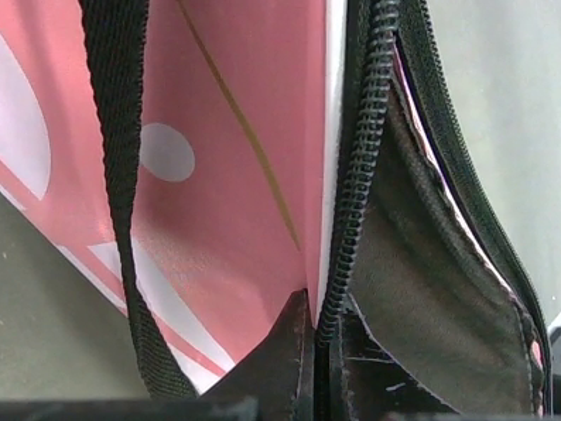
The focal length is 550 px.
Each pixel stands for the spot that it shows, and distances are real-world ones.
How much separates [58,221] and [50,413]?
220 millimetres

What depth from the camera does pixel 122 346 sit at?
0.266 meters

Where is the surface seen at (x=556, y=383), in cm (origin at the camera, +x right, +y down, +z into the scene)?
(26.7, 16.8, 50.8)

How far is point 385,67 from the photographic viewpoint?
93mm

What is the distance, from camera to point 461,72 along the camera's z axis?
17.70 inches

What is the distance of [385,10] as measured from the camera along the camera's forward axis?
90 mm

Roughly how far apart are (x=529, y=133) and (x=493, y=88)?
0.082 m

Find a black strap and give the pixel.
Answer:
(123, 108)

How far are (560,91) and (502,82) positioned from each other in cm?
13.2

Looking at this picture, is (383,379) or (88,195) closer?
(383,379)

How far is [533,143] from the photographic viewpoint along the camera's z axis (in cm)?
54.0

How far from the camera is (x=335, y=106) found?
0.096 m

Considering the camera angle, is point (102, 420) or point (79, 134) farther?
point (79, 134)

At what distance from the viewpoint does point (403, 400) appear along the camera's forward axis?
0.257ft

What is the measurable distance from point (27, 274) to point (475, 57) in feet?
1.270

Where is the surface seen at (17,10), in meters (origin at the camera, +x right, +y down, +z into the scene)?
(-0.091, -0.069, 0.200)

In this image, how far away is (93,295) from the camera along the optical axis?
0.843 ft

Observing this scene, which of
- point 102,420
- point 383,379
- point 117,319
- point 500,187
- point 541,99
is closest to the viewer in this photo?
point 102,420
